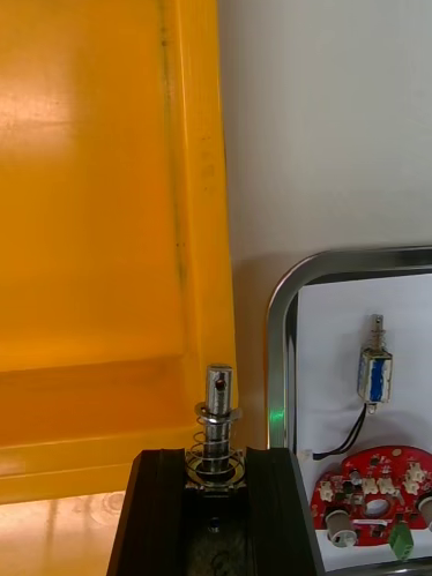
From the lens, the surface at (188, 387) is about 239 millimeters away.
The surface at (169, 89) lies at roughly 229 millimeters from the camera.
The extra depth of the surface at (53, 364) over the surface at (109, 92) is 39 millimeters.
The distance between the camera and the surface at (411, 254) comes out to 241 millimeters.
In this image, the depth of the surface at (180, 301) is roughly 263 millimeters.
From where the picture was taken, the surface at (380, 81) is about 240 millimeters away.
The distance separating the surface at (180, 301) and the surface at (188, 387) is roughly 49 millimeters.
